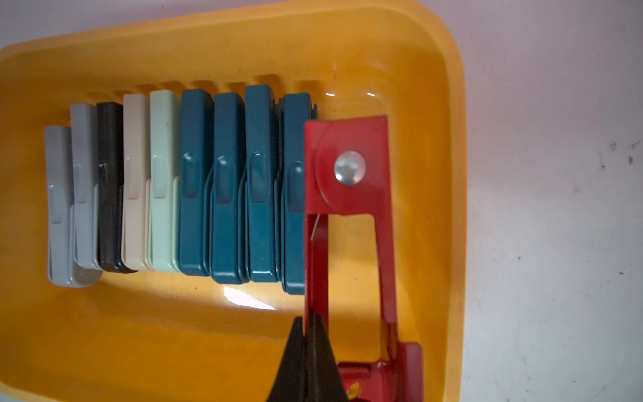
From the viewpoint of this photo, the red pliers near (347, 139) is 8.6 centimeters away.
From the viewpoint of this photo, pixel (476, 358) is 17.6 centimeters away.
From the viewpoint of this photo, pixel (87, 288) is 24.1 centimeters away.
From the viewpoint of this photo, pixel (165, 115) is 18.4 centimeters away.
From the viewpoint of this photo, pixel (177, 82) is 19.6 centimeters away.
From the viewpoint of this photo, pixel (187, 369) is 18.2 centimeters away.
